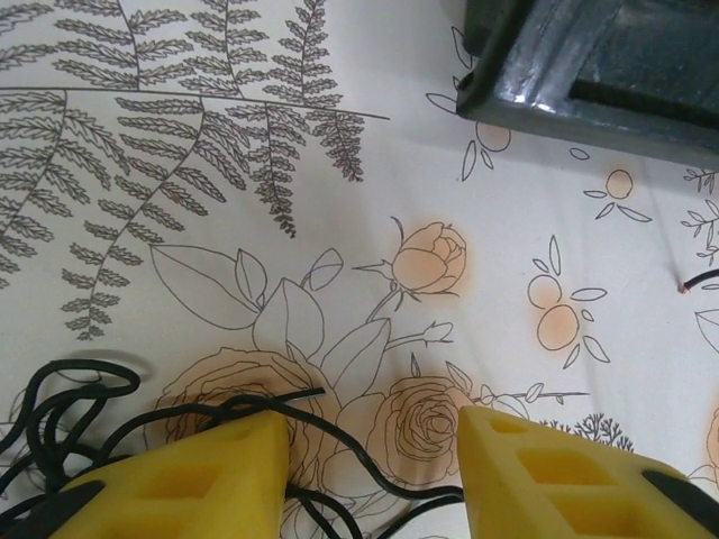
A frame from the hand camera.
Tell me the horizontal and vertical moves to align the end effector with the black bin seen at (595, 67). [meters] right 0.04 m, up 0.07 m
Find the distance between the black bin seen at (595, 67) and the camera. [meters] 0.07 m
